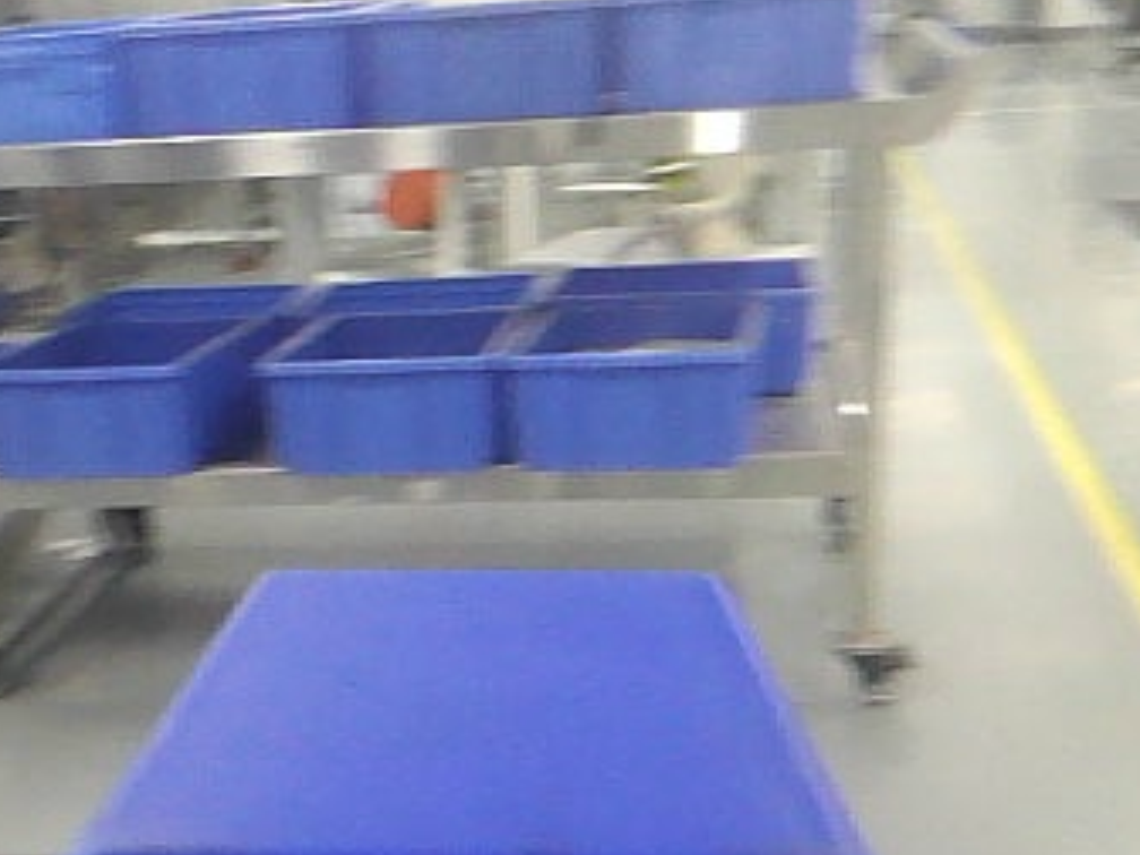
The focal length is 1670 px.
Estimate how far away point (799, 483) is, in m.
2.397
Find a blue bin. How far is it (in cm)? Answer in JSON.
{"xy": [625, 381], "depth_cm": 231.1}
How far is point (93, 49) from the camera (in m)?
2.383
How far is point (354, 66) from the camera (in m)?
2.326
